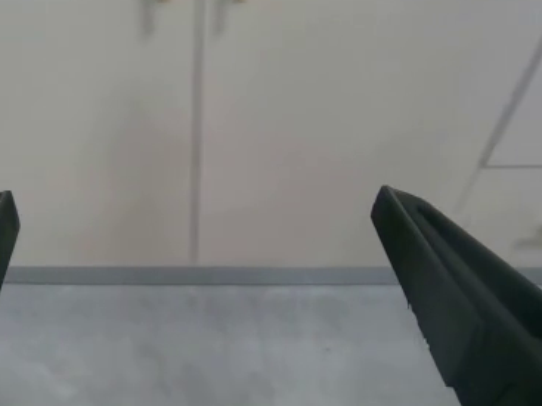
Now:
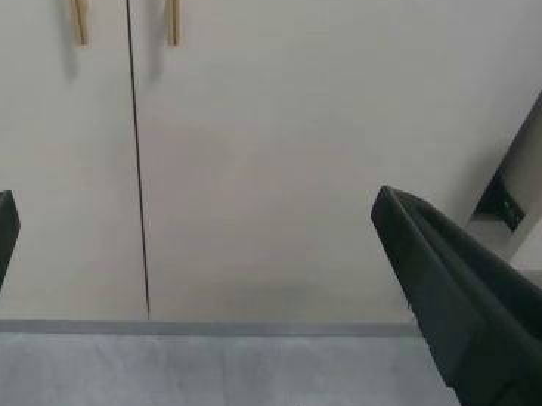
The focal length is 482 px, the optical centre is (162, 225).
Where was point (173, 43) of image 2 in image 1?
[239, 1]
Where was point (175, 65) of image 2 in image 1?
[237, 23]
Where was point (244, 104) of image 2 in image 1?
[293, 55]
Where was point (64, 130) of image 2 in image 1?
[138, 80]
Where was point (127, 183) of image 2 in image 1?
[187, 130]
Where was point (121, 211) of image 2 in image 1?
[179, 157]
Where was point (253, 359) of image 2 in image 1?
[284, 306]
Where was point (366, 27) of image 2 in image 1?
out of view
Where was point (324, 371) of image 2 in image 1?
[349, 315]
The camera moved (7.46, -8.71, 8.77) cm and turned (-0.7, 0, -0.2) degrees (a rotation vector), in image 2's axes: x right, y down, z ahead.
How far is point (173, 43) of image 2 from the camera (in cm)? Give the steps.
Same point in image 1: (239, 1)
Lens distortion: small
Corrected for the turn = (239, 1) rotated by (0.7, 0, 0.2) degrees = (240, -6)
Parallax in x = 240 − 173 = 67 px
Pixels from centre = 240 − 162 = 78 px
Depth = (focal length × move right − pixels from centre × move ahead) ÷ parallax = (482 × 7.46 − 78 × 8.77) ÷ 67 = (3595.72 − 684.06) ÷ 67 = 2911.66 ÷ 67 = 43.5 cm
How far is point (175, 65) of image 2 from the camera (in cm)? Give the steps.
Same point in image 1: (237, 23)
Lens distortion: small
Corrected for the turn = (237, 23) rotated by (0.7, 0, 0.2) degrees = (238, 16)
Parallax in x = 238 − 175 = 63 px
Pixels from centre = 238 − 162 = 76 px
Depth = (focal length × move right − pixels from centre × move ahead) ÷ parallax = (482 × 7.46 − 76 × 8.77) ÷ 63 = (3595.72 − 666.52) ÷ 63 = 2929.2 ÷ 63 = 46.5 cm
